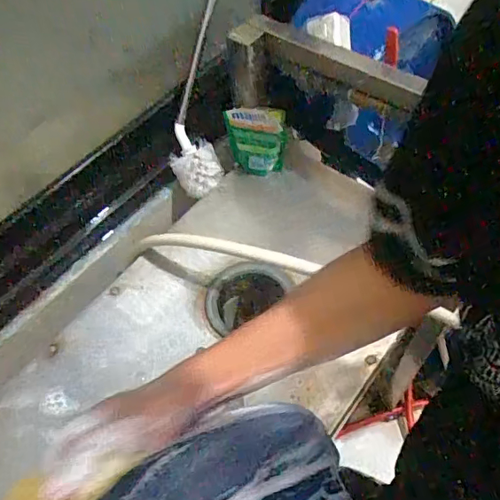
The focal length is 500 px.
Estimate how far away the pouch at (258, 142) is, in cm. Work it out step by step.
Edge pixels: (254, 108), (254, 174)
Real span ≈ 10.6 cm
Apparent span = 174 - 108 = 66 px
Distance from the camera = focal length * real span / apparent span = 500 * 10.6 / 66 = 80.3 cm
